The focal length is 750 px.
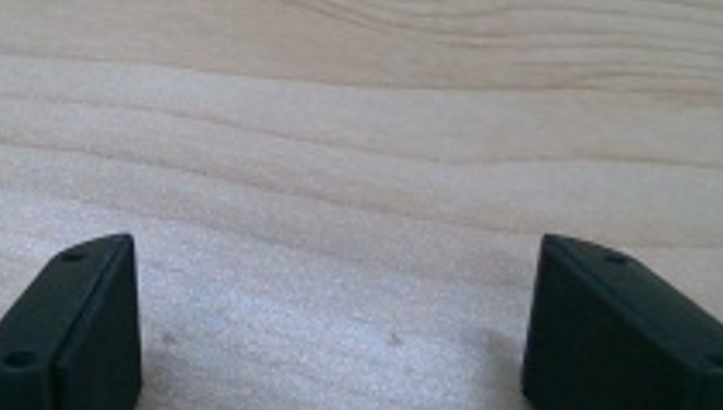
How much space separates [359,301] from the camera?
0.366 feet

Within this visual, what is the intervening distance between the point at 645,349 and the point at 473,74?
0.077 metres

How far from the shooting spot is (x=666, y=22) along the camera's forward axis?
15.2 cm

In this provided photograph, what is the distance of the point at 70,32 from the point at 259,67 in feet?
0.119

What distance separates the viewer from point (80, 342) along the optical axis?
0.066 m

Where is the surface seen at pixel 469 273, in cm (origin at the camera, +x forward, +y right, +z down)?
(11.6, 1.6, 1.1)

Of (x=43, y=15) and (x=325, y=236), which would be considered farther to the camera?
(x=43, y=15)

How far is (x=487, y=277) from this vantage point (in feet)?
0.382

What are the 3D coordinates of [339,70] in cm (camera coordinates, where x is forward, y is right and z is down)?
(13.7, -0.4, -2.4)

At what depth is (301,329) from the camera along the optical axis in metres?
0.108

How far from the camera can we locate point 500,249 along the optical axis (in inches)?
4.70

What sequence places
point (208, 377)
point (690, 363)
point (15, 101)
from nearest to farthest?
point (690, 363) → point (208, 377) → point (15, 101)

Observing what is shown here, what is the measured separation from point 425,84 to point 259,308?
0.174 feet

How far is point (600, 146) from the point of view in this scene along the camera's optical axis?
0.133 meters

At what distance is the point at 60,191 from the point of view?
0.117m

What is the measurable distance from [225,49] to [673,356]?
9.6 cm

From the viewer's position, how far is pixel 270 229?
0.384 ft

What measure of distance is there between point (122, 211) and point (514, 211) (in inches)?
2.47

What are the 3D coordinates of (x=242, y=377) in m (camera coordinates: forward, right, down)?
(0.103, -0.017, 0.024)

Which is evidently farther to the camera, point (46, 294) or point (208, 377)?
point (208, 377)

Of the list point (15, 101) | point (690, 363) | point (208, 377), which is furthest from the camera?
point (15, 101)

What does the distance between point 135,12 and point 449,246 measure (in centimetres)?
7.5
